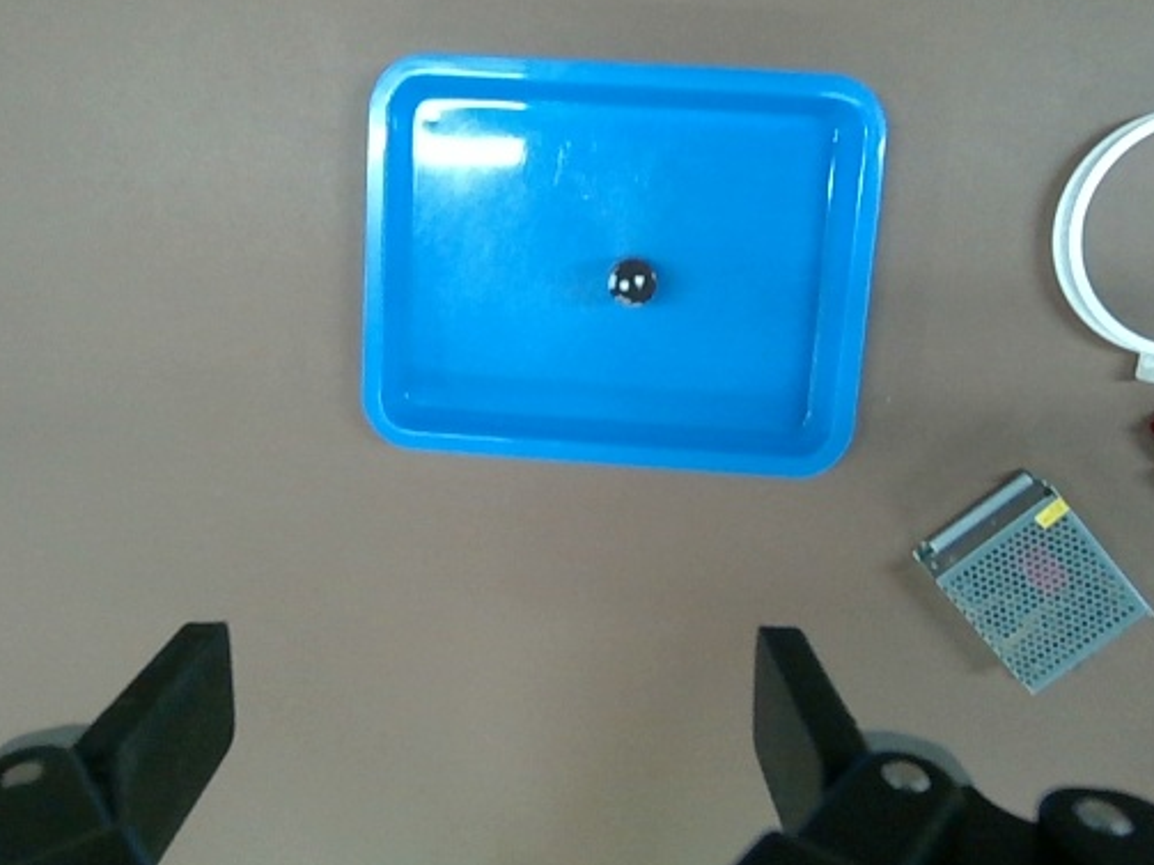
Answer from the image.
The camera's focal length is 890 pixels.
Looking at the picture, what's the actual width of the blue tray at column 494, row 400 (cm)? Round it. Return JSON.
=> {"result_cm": 34}
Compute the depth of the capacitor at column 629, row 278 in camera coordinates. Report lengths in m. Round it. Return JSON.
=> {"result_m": 0.57}
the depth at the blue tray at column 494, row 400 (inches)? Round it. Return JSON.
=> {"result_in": 25}
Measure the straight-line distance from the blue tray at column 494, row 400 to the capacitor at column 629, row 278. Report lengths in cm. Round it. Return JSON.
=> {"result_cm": 14}
